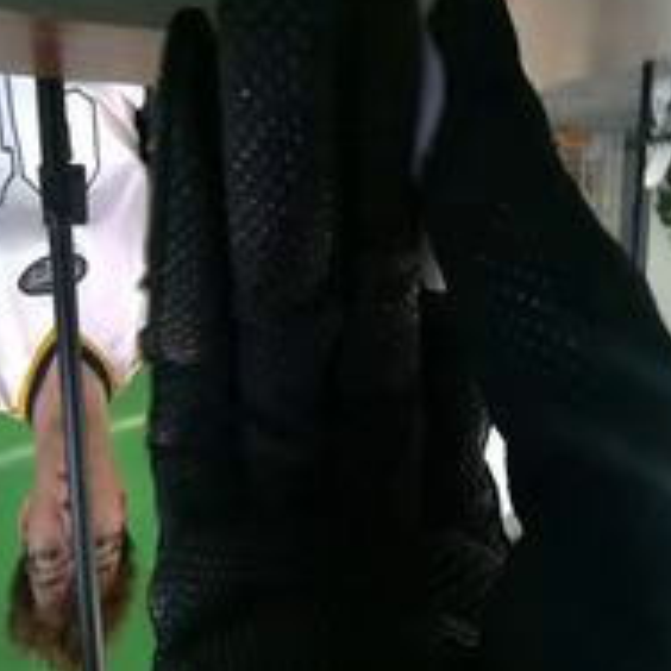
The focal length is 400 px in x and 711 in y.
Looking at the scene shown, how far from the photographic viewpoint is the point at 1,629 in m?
1.066

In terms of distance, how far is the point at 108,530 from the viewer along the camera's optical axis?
71.0cm

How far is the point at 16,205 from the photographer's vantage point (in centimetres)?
61.4

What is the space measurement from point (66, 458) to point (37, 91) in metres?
0.178

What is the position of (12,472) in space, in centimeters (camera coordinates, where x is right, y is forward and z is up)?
(-85.9, 103.2, -20.6)

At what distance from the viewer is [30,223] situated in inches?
24.64

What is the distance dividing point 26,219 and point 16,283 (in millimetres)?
66

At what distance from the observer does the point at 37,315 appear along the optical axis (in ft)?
2.154

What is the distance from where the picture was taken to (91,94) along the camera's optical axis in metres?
0.642

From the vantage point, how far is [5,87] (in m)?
0.569

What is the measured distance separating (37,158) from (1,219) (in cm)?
8.4

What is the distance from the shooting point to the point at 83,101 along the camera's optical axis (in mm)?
638

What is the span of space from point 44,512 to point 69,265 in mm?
397

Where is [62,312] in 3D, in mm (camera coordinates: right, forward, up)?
(-237, 336, 11)

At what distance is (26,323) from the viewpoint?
2.146 ft

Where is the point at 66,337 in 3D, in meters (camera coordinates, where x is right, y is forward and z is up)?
(-0.236, 0.340, -0.001)
